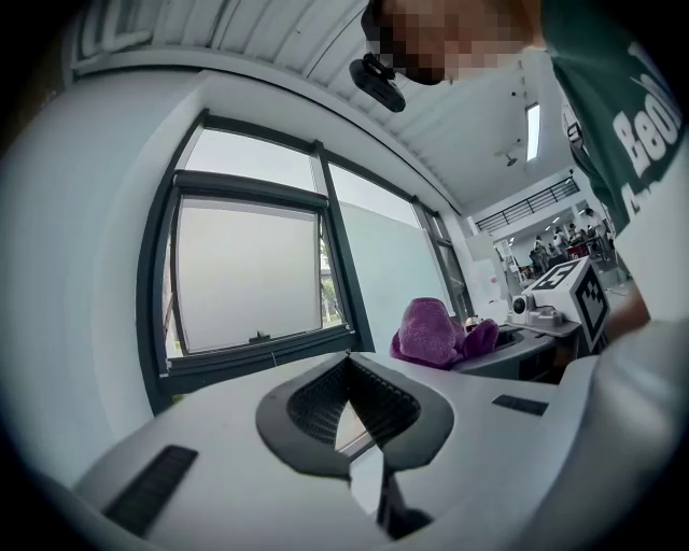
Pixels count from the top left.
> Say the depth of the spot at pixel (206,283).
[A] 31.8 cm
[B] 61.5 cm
[B]
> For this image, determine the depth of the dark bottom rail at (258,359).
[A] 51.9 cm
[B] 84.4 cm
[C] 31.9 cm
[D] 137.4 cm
[A]
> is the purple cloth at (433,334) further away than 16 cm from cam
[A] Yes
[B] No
[B]
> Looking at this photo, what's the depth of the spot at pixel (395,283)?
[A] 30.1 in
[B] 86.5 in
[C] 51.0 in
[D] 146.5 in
[C]
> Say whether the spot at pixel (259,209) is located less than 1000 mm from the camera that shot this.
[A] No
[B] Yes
[B]
